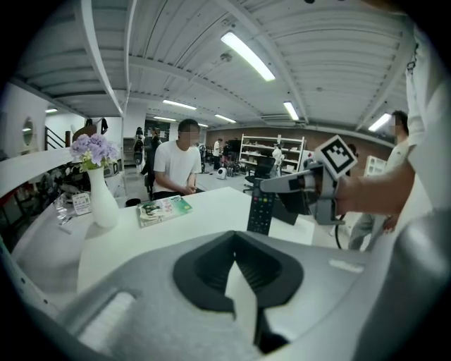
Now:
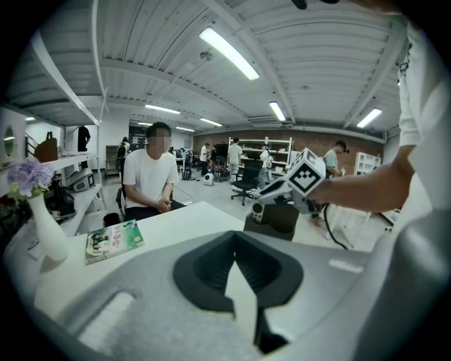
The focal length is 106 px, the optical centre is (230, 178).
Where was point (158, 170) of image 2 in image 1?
[186, 160]
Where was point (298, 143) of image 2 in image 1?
[310, 143]
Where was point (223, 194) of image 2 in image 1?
[235, 188]
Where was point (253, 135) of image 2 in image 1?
[266, 133]
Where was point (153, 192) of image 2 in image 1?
[181, 179]
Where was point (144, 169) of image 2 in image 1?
[174, 159]
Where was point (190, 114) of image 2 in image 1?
[205, 110]
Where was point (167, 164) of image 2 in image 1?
[193, 156]
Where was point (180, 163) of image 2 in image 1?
hidden
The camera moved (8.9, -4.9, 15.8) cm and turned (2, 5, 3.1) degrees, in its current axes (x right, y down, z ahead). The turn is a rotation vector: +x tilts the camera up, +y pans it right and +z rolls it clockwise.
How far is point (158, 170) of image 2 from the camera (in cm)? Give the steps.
Same point in image 1: (186, 160)
Lens distortion: too large to triangulate
Depth by eye ≈ 87.3 cm
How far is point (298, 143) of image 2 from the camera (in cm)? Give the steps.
Same point in image 1: (310, 143)
Lens distortion: too large to triangulate
Depth by eye ≈ 376.5 cm
